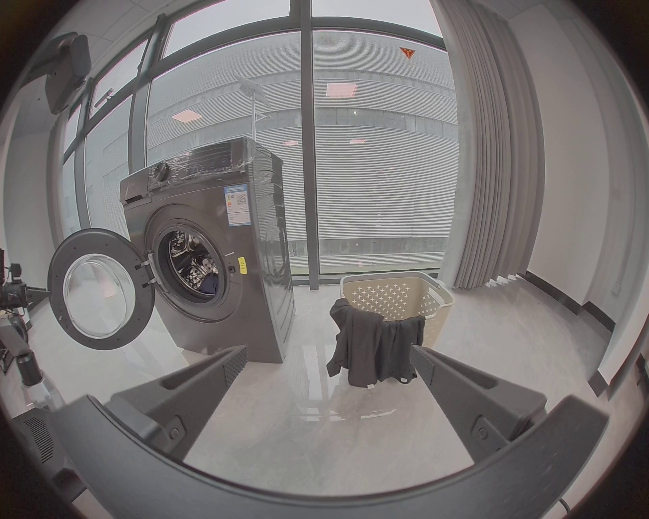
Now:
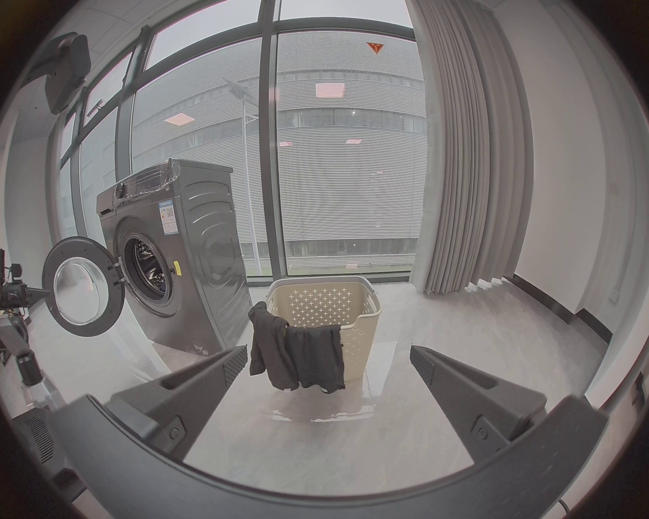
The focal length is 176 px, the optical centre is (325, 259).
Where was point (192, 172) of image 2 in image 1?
[261, 157]
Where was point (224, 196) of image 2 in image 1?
[278, 188]
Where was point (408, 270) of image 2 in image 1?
[434, 267]
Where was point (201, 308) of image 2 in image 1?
[265, 310]
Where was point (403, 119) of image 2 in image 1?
[435, 123]
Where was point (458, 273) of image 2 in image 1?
[483, 270]
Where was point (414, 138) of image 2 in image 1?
[445, 142]
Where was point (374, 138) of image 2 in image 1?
[409, 141]
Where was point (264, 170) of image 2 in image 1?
[306, 165]
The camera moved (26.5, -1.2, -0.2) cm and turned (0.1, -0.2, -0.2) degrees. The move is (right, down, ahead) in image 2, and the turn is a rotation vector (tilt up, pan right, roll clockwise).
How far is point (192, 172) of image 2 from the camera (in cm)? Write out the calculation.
Same point in image 1: (261, 157)
Lens distortion: too large to triangulate
Estimated depth: about 47.8 cm
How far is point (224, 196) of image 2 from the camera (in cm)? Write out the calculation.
Same point in image 1: (278, 188)
Lens distortion: too large to triangulate
Estimated depth: about 71.3 cm
